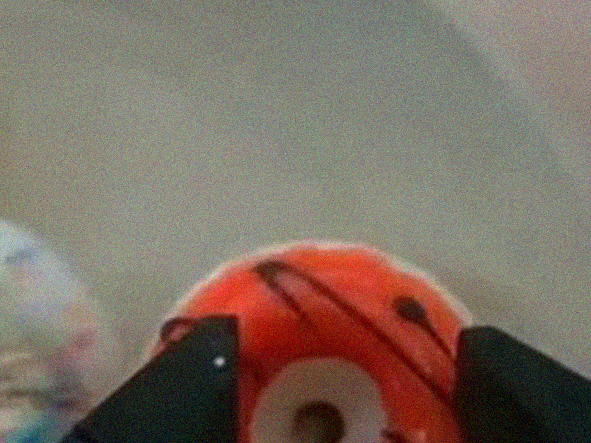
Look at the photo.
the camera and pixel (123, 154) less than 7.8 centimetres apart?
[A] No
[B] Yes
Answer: A
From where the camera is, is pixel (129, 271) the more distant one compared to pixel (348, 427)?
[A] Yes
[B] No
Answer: A
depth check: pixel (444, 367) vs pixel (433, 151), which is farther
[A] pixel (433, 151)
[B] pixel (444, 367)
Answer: A
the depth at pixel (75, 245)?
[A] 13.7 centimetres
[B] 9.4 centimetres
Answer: A
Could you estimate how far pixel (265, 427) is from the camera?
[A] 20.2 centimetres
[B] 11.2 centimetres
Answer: B
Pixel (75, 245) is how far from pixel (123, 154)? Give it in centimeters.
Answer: 1.6 centimetres.
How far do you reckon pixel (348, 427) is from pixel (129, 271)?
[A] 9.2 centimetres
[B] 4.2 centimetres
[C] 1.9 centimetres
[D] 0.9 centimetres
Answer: B
